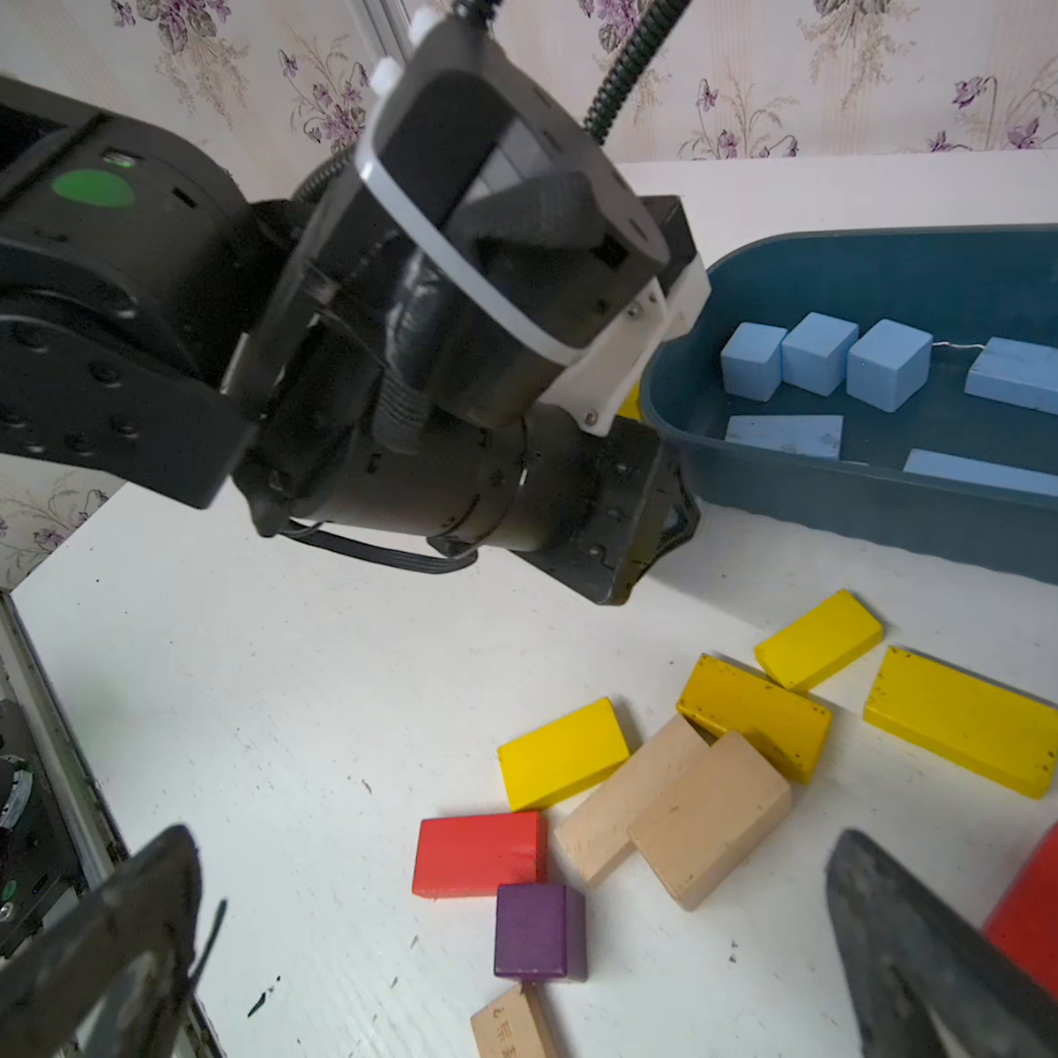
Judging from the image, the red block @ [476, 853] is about 6.3 cm long.
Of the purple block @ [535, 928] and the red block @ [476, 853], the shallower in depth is the purple block.
